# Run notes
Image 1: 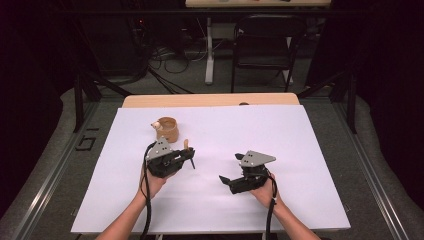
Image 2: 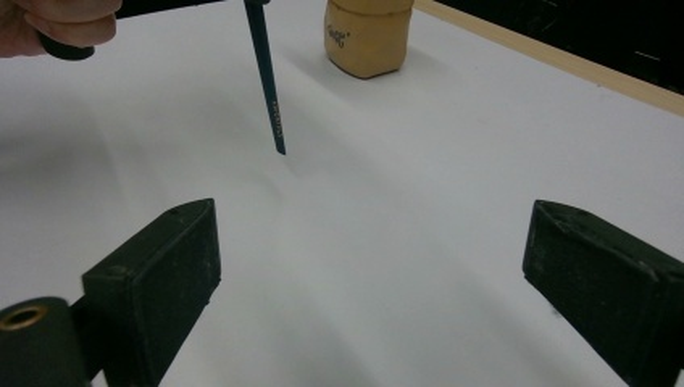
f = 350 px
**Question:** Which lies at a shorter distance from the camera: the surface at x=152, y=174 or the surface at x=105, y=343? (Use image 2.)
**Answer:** The surface at x=105, y=343 is closer to the camera.

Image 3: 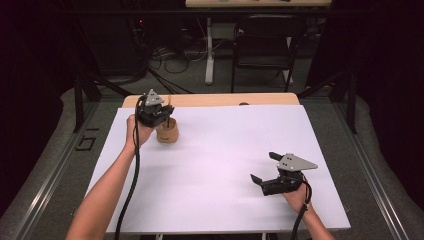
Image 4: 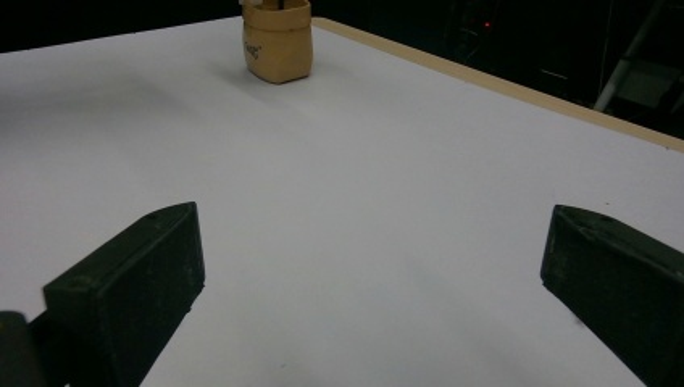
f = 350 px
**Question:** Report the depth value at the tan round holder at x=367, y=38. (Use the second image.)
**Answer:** 295 mm from the camera.

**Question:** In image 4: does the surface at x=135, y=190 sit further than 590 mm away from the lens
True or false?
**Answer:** false

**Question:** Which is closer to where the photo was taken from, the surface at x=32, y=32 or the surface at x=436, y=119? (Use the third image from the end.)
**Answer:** I'd say the surface at x=32, y=32.

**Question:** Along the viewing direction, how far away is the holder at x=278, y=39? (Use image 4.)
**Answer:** 359 mm from the camera.

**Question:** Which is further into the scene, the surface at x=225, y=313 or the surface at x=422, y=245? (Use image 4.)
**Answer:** That would be the surface at x=422, y=245.

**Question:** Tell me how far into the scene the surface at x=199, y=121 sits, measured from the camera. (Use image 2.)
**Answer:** I'd say 271 mm.

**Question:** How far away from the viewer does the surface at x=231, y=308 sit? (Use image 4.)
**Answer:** It's 180 mm away.

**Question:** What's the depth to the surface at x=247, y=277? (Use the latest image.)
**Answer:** Looks like 194 mm.

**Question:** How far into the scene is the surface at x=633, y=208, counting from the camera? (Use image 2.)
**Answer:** Depth: 216 mm.

